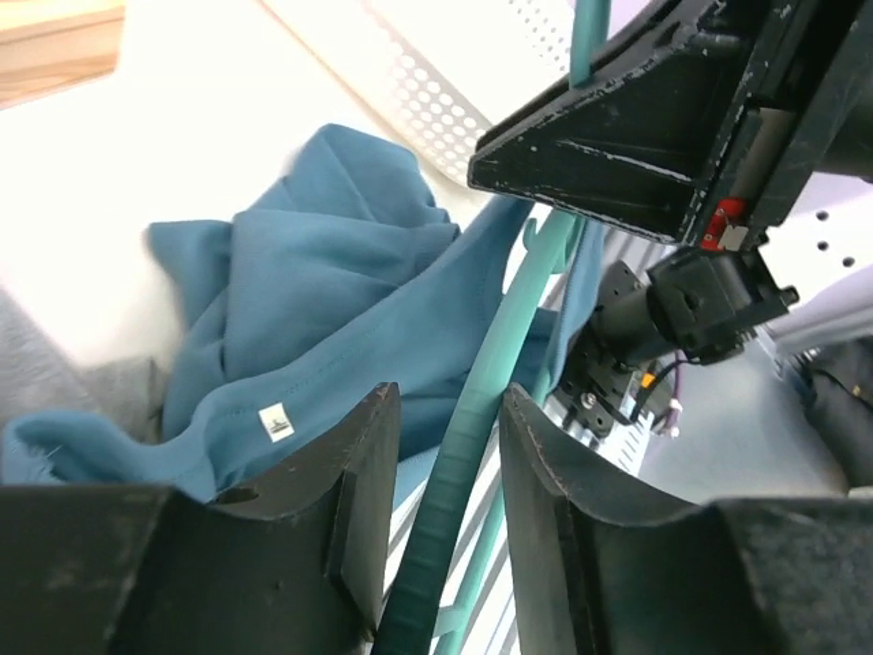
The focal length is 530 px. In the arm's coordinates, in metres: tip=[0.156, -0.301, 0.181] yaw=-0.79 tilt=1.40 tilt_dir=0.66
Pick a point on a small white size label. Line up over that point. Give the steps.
Small white size label: at (277, 423)
Spot straight below the gripper: (446, 396)
Gap right in the picture ≈ -0.011 m
Gap up in the picture ≈ 0.022 m, ignoring height (the point only appears below the landing spot because of the viewpoint)
Picture right, in the arm's axes = (cos(yaw), sin(yaw)) = (cos(-0.79), sin(-0.79)) = (0.704, -0.710)
Picture up, in the arm's axes = (-sin(yaw), cos(yaw)) = (0.710, 0.704)
Move = gap right × picture right + gap up × picture up = -0.011 × (0.704, -0.710) + 0.022 × (0.710, 0.704) = (0.008, 0.023) m
Goal = tip + move = (0.156, -0.301) + (0.008, 0.023) = (0.164, -0.278) m
Distance to move = √(0.008² + 0.023²) = 0.024 m
Lined up before moving (within 0.02 m)? 0.024 ≥ 0.02, so no
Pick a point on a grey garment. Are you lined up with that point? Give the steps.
Grey garment: at (123, 392)
Spot straight below the gripper: (446, 396)
Gap right in the picture ≈ -0.073 m
Gap up in the picture ≈ 0.033 m
Picture right, in the arm's axes = (cos(yaw), sin(yaw)) = (cos(-0.79), sin(-0.79)) = (0.704, -0.710)
Picture up, in the arm's axes = (-sin(yaw), cos(yaw)) = (0.710, 0.704)
Move = gap right × picture right + gap up × picture up = -0.073 × (0.704, -0.710) + 0.033 × (0.710, 0.704) = (-0.028, 0.075) m
Goal = tip + move = (0.156, -0.301) + (-0.028, 0.075) = (0.128, -0.226) m
Distance to move = √((-0.028)² + 0.075²) = 0.080 m
Lined up (within 0.02 m)? 0.080 ≥ 0.02, so no
